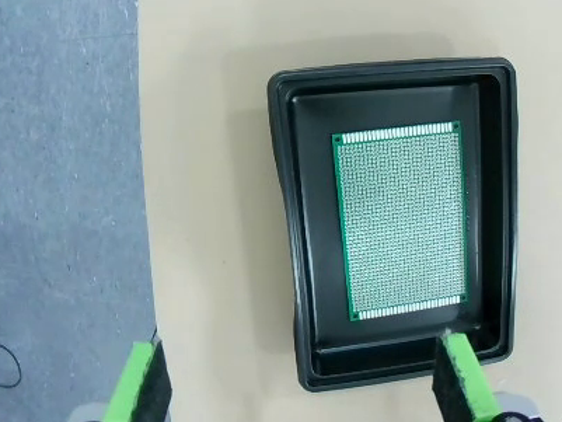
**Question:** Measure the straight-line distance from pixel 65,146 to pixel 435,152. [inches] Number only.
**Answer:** 41.5

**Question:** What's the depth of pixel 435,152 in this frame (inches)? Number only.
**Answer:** 11.5

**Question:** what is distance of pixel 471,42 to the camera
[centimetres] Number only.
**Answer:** 28.3

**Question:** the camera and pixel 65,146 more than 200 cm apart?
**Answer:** No.

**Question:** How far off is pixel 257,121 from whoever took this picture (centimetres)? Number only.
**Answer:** 28.9

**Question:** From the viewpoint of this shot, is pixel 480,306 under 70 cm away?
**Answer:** Yes.

